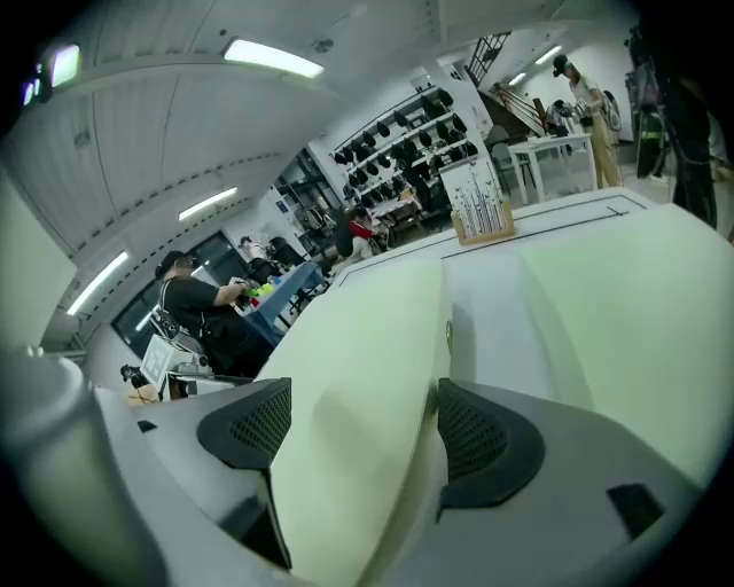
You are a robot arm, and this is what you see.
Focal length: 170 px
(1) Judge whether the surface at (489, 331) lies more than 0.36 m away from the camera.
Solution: no
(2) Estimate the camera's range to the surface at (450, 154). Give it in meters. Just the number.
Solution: 1.89
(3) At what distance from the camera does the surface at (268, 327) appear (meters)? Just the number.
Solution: 1.21
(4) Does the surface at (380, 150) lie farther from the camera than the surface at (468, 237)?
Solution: yes
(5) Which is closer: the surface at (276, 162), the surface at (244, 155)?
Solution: surface at (244, 155)
